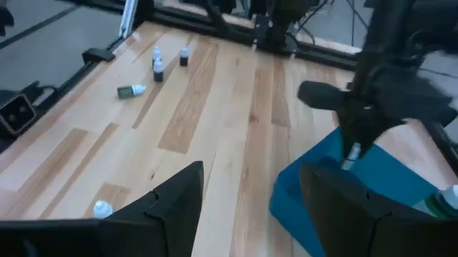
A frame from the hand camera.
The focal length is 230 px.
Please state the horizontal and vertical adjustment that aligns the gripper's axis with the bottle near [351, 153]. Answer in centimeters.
16.6 centimetres to the right, 9.4 centimetres down

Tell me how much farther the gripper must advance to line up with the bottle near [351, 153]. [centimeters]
20.8 centimetres

